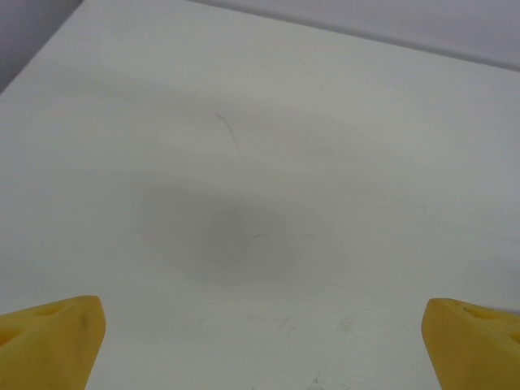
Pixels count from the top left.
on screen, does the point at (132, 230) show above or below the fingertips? In the image, the point at (132, 230) is above the fingertips.
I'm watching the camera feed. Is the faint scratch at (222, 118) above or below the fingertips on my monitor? The faint scratch at (222, 118) appears above the fingertips in the photo.
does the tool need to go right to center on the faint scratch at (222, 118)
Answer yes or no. No.
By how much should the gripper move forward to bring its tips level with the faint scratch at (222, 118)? Something like 28.2 cm.
